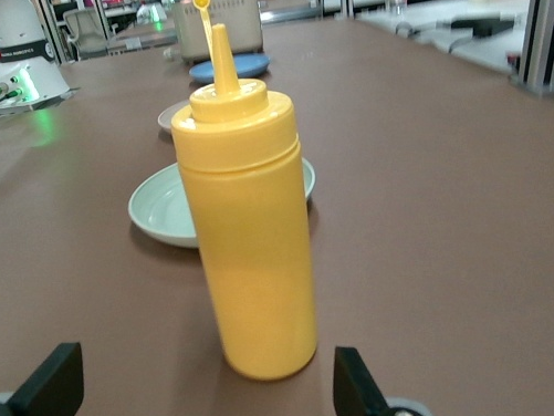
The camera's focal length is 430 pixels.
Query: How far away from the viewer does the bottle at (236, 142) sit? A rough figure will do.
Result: It's roughly 18 cm from the lens.
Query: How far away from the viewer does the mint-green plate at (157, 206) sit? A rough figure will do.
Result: It's roughly 47 cm from the lens.
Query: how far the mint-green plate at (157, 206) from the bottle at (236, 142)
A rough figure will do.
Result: approx 30 cm
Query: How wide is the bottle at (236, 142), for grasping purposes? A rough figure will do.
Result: The bottle at (236, 142): about 6 cm.
